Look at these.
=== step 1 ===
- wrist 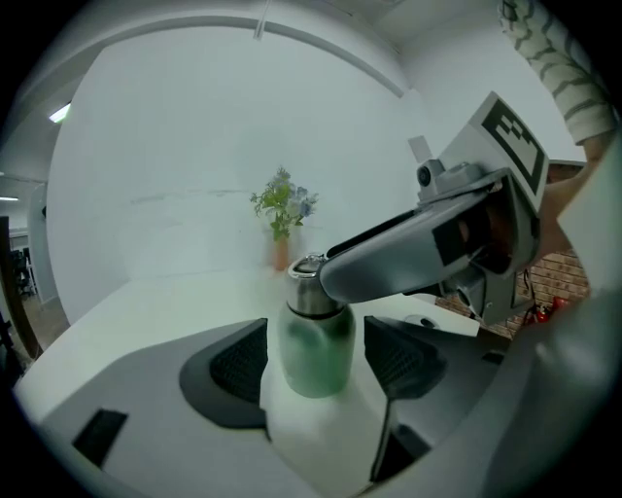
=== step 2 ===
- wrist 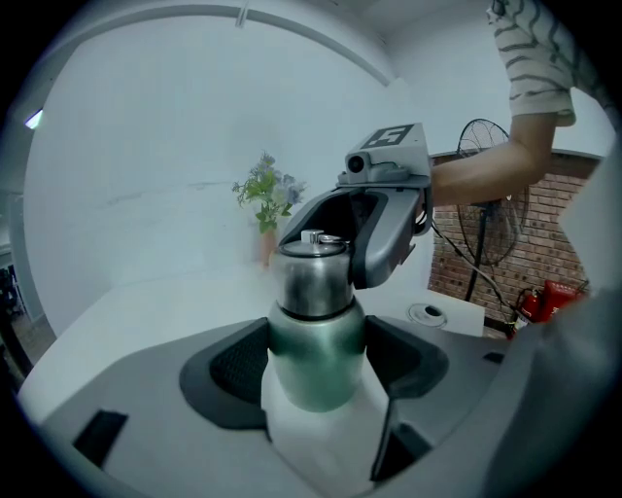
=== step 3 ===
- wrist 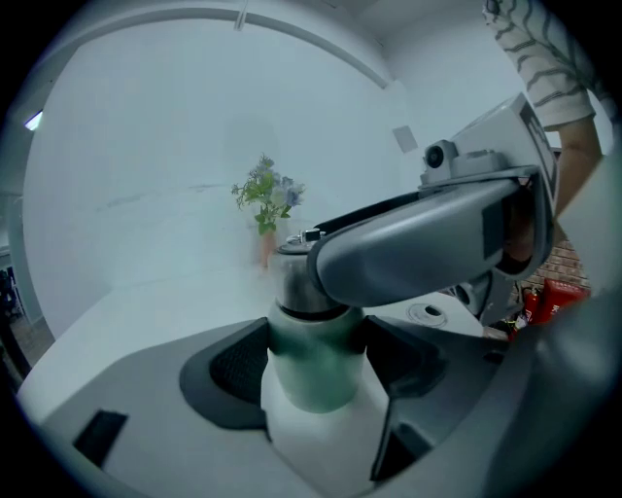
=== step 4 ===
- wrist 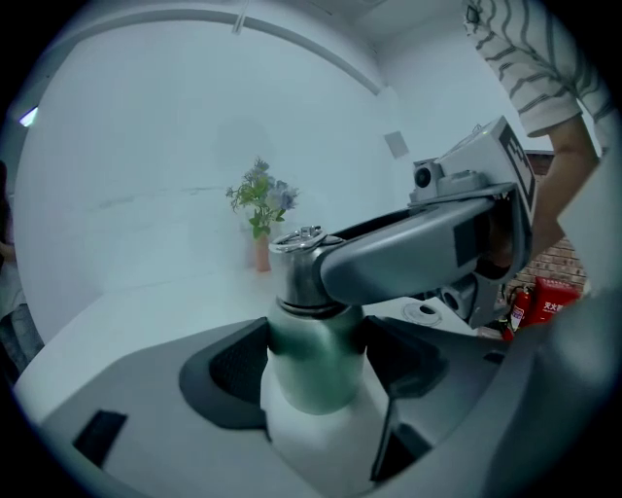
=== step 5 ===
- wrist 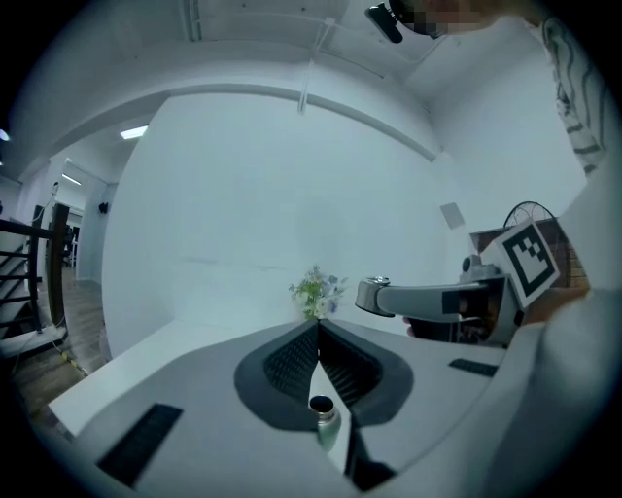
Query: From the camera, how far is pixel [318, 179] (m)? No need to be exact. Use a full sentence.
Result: From the viewpoint of this photo, pixel [318, 179] is 0.72 m away.
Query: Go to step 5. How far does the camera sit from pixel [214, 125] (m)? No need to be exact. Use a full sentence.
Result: Pixel [214, 125] has a depth from the camera of 0.61 m.
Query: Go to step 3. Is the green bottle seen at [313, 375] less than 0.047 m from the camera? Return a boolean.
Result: False
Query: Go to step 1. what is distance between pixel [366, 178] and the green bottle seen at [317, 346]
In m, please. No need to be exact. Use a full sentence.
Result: Between pixel [366, 178] and the green bottle seen at [317, 346], the distance is 0.87 m.
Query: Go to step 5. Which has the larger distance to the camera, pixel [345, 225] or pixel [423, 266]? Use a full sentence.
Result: Given pixel [345, 225] and pixel [423, 266], the farther one from the lens is pixel [423, 266].
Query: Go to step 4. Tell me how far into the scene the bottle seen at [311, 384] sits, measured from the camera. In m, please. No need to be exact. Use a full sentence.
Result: The distance from the camera to the bottle seen at [311, 384] is 0.07 m.
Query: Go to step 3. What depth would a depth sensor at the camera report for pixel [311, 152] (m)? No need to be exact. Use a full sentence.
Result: Seen from the camera, pixel [311, 152] lies at a depth of 0.60 m.
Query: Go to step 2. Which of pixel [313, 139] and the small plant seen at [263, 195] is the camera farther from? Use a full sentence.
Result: Comparing the small plant seen at [263, 195] and pixel [313, 139], the more distant object is pixel [313, 139].
